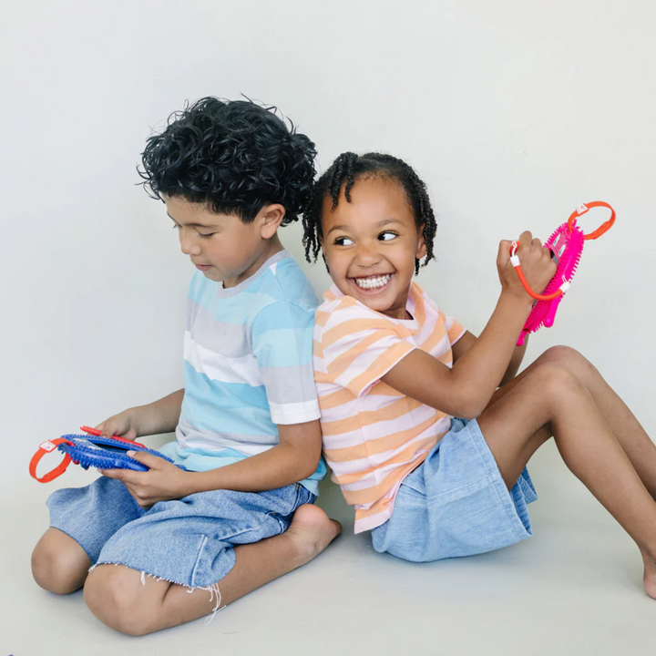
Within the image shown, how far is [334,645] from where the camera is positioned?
0.97m

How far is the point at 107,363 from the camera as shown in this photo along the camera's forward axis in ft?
5.18

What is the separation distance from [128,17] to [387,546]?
1.13 m

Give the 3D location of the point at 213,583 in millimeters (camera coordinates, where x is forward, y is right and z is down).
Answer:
(1052, -158, 354)

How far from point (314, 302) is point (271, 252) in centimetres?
11

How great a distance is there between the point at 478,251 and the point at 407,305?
0.35 metres

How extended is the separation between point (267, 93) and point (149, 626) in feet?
3.42

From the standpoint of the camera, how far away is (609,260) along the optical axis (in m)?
1.56

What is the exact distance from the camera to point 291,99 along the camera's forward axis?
1560mm

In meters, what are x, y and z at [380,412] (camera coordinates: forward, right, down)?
(1.17, 0.08, 0.13)

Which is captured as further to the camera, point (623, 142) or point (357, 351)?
point (623, 142)

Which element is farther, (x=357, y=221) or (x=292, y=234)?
(x=292, y=234)

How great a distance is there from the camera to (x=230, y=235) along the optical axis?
1178 millimetres

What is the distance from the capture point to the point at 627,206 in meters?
1.55

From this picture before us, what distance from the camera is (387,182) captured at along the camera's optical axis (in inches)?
46.9

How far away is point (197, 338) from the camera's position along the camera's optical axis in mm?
1293

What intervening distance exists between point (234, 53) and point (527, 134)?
618mm

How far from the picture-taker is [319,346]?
1160 mm

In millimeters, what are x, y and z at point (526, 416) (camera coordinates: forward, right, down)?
(1120, 292, 131)

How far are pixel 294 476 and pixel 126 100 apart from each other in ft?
2.78
